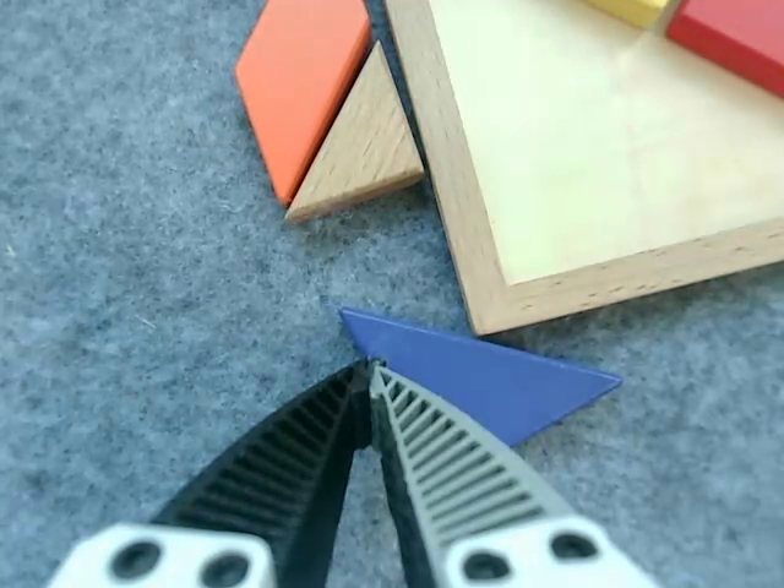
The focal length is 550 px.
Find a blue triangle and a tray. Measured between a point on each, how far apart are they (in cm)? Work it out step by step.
Blue triangle: at (490, 374), depth ~ 12.1 cm
Tray: at (456, 184), depth ~ 12.6 cm
Offset across the image ~ 4.3 cm
Depth offset = 12.6 - 12.1 = 0.5 cm
Distance = sqrt(offset across the image**2 + depth offset**2) = sqrt(4.3**2 + 0.5**2) = 4.3 cm
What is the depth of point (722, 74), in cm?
13.1
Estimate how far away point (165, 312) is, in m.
0.135
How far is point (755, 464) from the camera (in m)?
0.126
